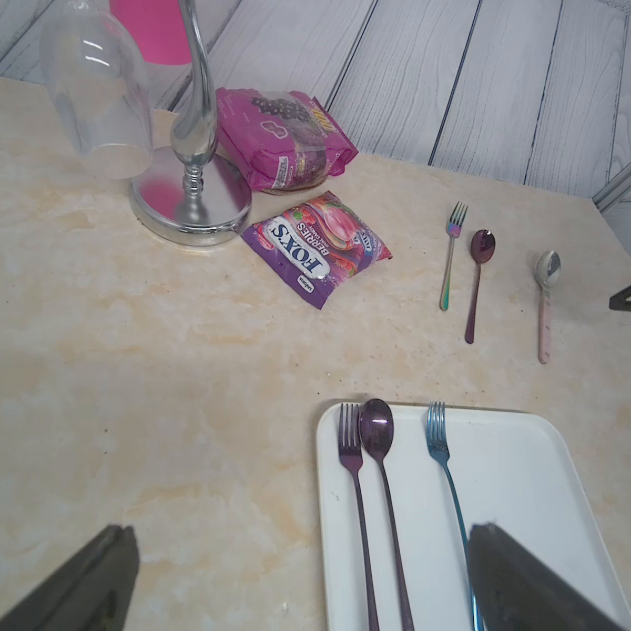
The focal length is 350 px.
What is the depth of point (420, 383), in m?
0.400
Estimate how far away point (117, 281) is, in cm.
35.9
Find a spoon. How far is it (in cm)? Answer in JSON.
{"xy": [375, 415], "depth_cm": 33.9}
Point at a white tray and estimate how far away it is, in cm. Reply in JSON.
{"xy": [511, 465], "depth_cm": 38.0}
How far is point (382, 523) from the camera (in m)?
0.316
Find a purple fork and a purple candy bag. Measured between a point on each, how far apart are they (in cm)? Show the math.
Purple fork: at (350, 454), depth ≈ 32.9 cm
Purple candy bag: at (287, 145), depth ≈ 42.1 cm
Gap across the image ≈ 31.9 cm
Depth gap = 42.1 − 32.9 = 9.2 cm
Total distance = √(gap across the image² + depth gap²) = √(31.9² + 9.2²) = 33.2 cm
